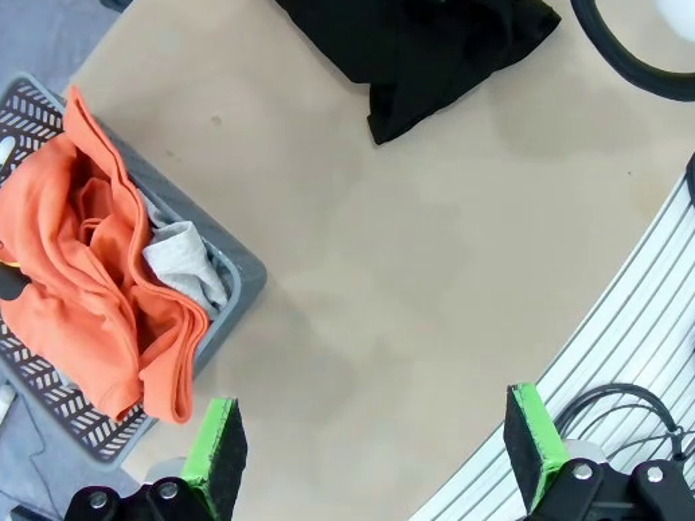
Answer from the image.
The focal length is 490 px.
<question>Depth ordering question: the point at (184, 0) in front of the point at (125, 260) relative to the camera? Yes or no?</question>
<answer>no</answer>
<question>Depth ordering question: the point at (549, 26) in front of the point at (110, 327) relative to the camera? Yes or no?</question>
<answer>no</answer>
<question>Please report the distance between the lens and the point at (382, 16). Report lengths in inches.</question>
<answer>around 16.0in</answer>
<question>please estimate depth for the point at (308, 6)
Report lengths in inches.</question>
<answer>around 16.3in</answer>
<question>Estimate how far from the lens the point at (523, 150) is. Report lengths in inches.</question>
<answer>around 17.3in</answer>
